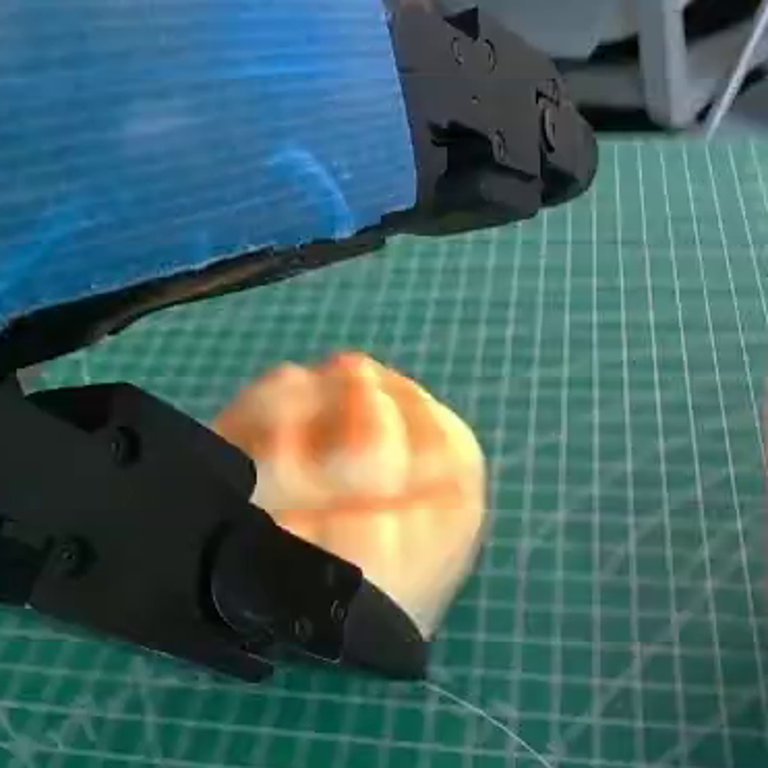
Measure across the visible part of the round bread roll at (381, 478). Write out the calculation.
True span ≈ 6.6 cm
Opposite edges: (255, 380), (477, 553)
Span in pixels = √((477 − 255)² + (553 − 380)²) = 281 px
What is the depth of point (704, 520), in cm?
20.9
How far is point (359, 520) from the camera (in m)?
0.169
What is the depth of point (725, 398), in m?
0.237
